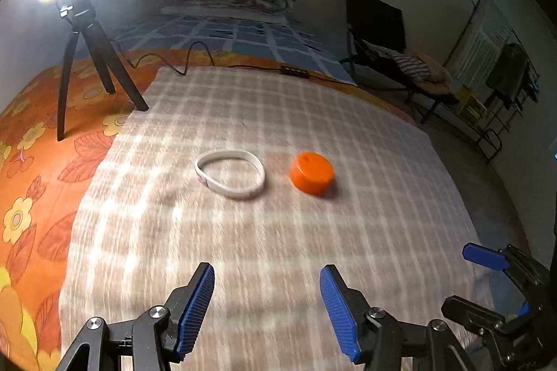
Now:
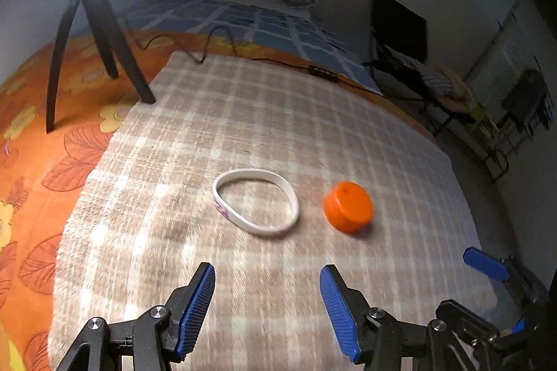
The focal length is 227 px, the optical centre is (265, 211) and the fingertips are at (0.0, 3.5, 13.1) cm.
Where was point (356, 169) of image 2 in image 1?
[322, 146]
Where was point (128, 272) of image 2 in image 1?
[130, 231]
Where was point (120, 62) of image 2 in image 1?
[117, 80]
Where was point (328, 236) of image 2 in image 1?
[294, 197]
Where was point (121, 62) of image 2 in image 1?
[118, 80]
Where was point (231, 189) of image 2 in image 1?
[210, 166]
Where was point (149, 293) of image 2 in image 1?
[146, 245]
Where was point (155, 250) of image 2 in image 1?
[151, 213]
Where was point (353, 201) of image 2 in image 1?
[313, 166]
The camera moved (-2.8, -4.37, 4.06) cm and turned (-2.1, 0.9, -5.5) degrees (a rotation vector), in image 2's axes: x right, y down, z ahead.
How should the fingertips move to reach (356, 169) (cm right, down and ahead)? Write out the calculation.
Same point in image 1: (322, 146)
Lens distortion: too large to triangulate
Depth by eye ≈ 26.1 cm
Right of the camera ≈ 11.3 cm
Down from the camera ≈ -5.2 cm
Offset = (right, down, depth) - fingertips = (11.3, -5.2, 26.1) - (0.0, 3.5, 13.1) = (11.3, -8.7, 13.0) cm
Would closing now pinch that exact spot? no
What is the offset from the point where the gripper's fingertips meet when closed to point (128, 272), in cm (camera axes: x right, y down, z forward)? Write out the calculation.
Same point in image 1: (130, 231)
Lens distortion: too large to triangulate
Depth by eye ≈ 13.5 cm
Right of the camera ≈ -9.7 cm
Down from the camera ≈ 4.4 cm
Offset = (right, down, depth) - fingertips = (-9.7, 4.4, 13.5) - (0.0, 3.5, 13.1) = (-9.7, 0.9, 0.4) cm
Would closing now pinch that exact spot? no
